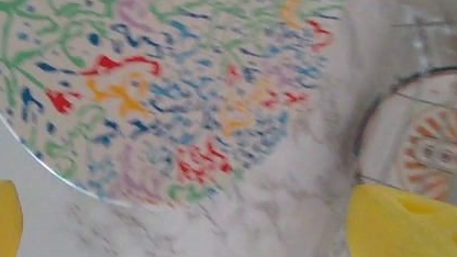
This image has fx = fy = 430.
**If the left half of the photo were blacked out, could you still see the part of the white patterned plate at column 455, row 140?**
Yes.

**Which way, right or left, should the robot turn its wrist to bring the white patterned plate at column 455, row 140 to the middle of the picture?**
Right.

